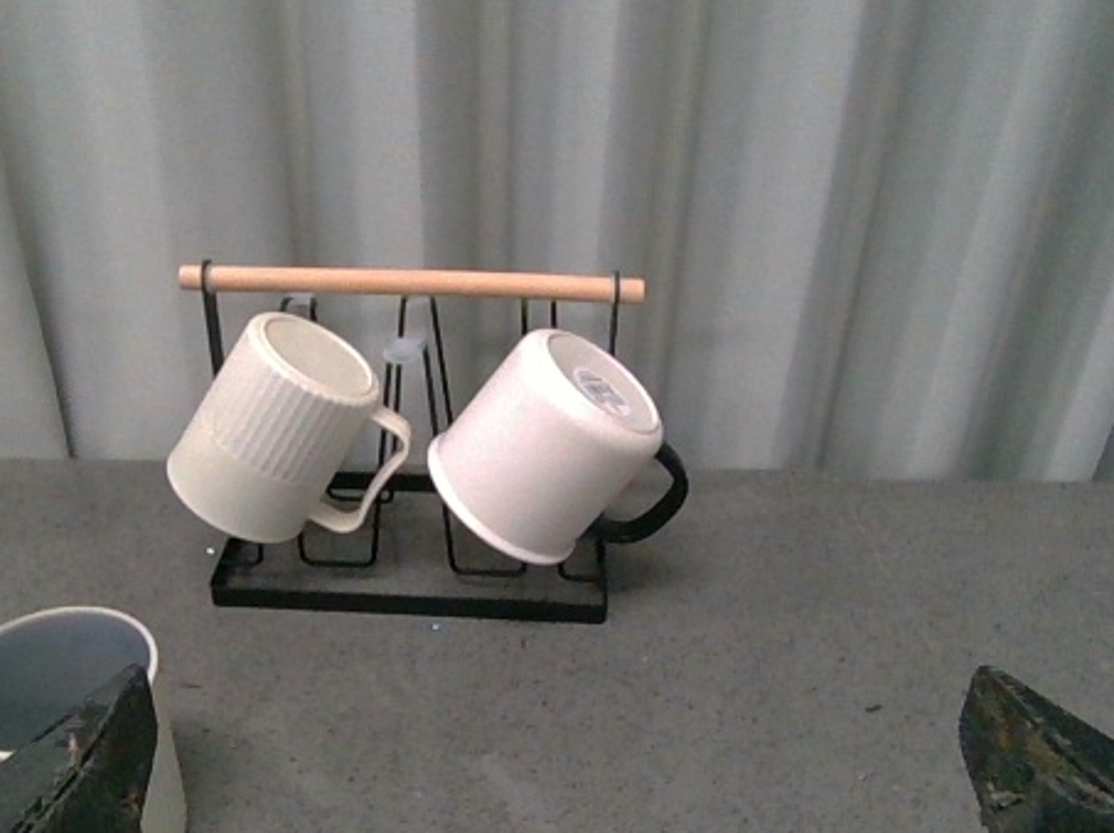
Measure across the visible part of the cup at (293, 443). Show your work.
Actual span ≈ 11.6 cm
Opposite edges: (235, 536), (353, 349)
Span in the image = √((353 - 235)² + (536 - 349)²) = 221 px
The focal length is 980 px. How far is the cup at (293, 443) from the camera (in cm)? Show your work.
Depth = focal length × actual span / span in the image = 980 × 11.6 / 221 = 51.4 cm
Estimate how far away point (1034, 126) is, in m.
0.581
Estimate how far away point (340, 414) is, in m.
0.484
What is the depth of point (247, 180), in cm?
61.2
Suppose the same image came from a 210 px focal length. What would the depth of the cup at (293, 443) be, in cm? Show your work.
Depth = focal length × actual span / span in the image = 210 × 11.6 / 221 = 11.0 cm
